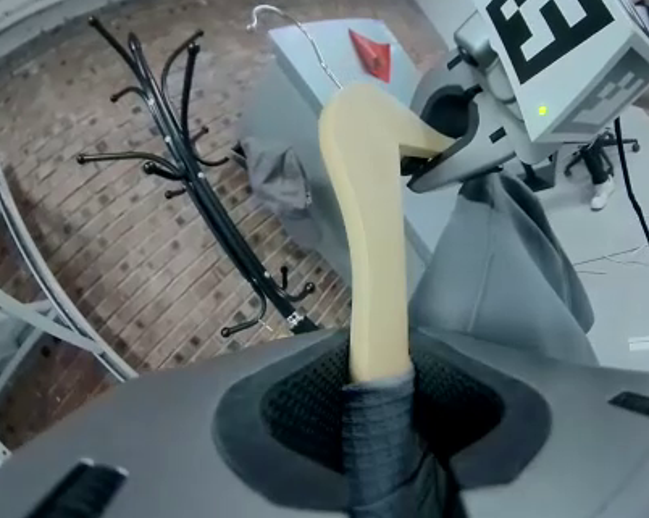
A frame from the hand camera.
Operator: From the camera's viewpoint, is point (205, 115) closer in than point (535, 141)? Yes or no?
Robot: no
Operator: Tell me: point (509, 89) or point (272, 123), which is nearer the camera? Answer in a sentence.
Robot: Depth-wise, of point (509, 89) and point (272, 123), the nearer is point (509, 89).
Operator: What's the z-distance of point (473, 34) from the camera? Report lengths in centimetres. No need to be exact. Answer in a sentence.
Robot: The camera sees point (473, 34) at a depth of 8 cm.
Operator: Point (249, 18) is it farther from camera than point (168, 66)? Yes or no?
Robot: yes
Operator: Distance, point (509, 89) to point (272, 123)? Report lengths in centimetres. No need to be exact. Answer in a sentence.
Robot: The actual distance between point (509, 89) and point (272, 123) is close to 67 cm.
Operator: Any idea how far point (535, 141) is from point (249, 18)? Report lengths in centimetres. No need to be exact. Tell me briefly.
Robot: Straight-line distance, point (535, 141) to point (249, 18): 163 cm.
